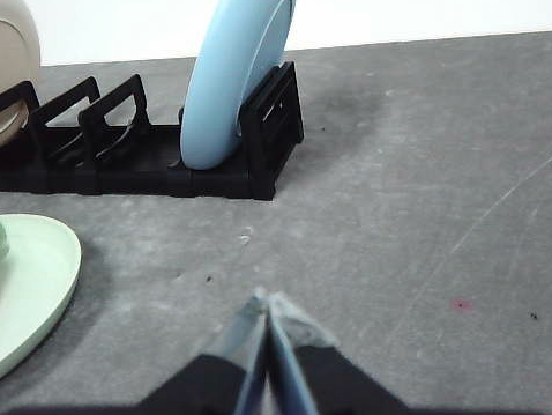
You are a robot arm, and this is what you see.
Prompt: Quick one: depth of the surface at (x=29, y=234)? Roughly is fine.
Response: 401 mm

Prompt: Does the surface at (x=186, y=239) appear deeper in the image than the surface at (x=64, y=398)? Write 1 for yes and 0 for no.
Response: 1

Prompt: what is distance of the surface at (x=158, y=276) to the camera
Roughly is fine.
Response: 360 mm

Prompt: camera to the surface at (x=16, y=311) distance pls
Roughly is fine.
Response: 347 mm

